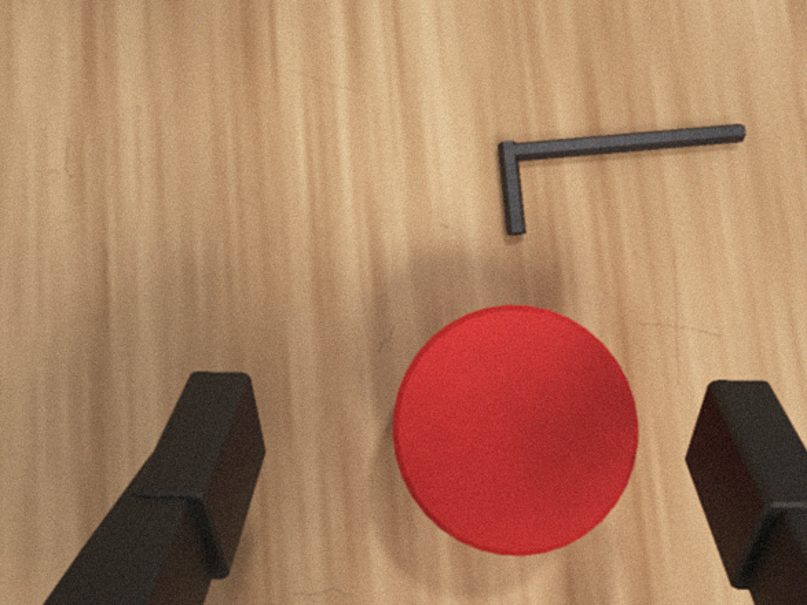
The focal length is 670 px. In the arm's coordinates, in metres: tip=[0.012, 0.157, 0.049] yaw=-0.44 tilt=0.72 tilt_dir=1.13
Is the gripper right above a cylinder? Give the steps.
Cylinder: at (514, 431)
Going straight down, the gripper lands at: (471, 410)
Gap right in the picture ≈ 0.008 m
Gap up in the picture ≈ -0.004 m
Picture right, in the arm's axes = (cos(yaw), sin(yaw)) = (cos(-0.44), sin(-0.44)) = (0.905, -0.426)
Picture up, in the arm's axes = (-sin(yaw), cos(yaw)) = (0.426, 0.905)
Move = gap right · picture right + gap up · picture up = 0.008 · (0.905, -0.426) + (-0.004) · (0.426, 0.905) = (0.006, -0.007) m
Goal = tip + move = (0.012, 0.157) + (0.006, -0.007) = (0.018, 0.150) m
Length of the move = √(0.006² + (-0.007)²) = 0.009 m
Lined up (within 0.02 m)? 0.009 < 0.02, so yes
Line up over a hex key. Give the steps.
Hex key: at (595, 147)
Going straight down, the gripper lands at: (471, 410)
Gap right in the picture ≈ 0.031 m
Gap up in the picture ≈ 0.063 m
Picture right, in the arm's axes = (cos(yaw), sin(yaw)) = (cos(-0.44), sin(-0.44)) = (0.905, -0.426)
Picture up, in the arm's axes = (-sin(yaw), cos(yaw)) = (0.426, 0.905)
Move = gap right · picture right + gap up · picture up = 0.031 · (0.905, -0.426) + 0.063 · (0.426, 0.905) = (0.055, 0.044) m
Goal = tip + move = (0.012, 0.157) + (0.055, 0.044) = (0.067, 0.201) m
Length of the move = √(0.055² + 0.044²) = 0.070 m
Already lined up (within 0.02 m)? 0.070 ≥ 0.02, so no
